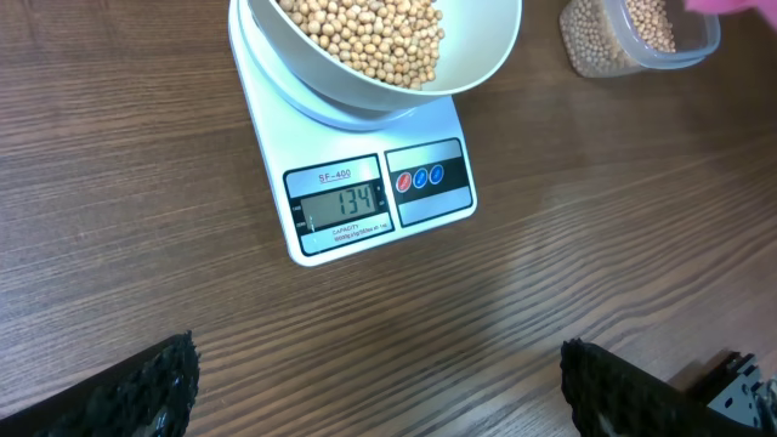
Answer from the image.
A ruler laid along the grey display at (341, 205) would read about 0.048 m.
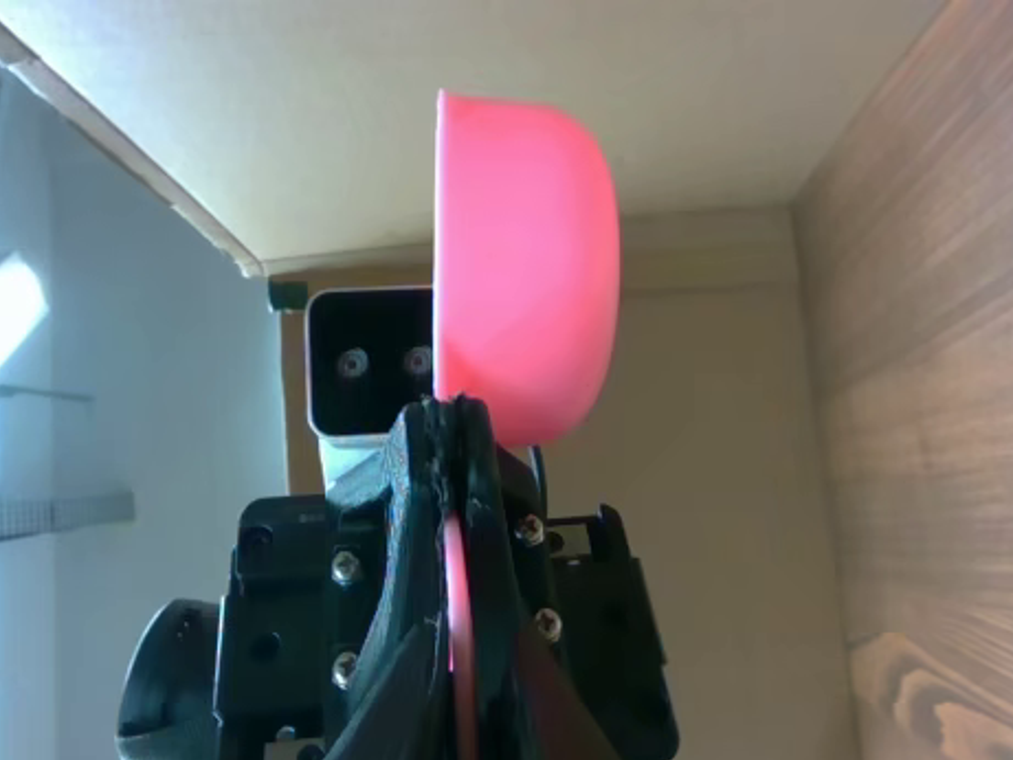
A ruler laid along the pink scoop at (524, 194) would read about 0.062 m.
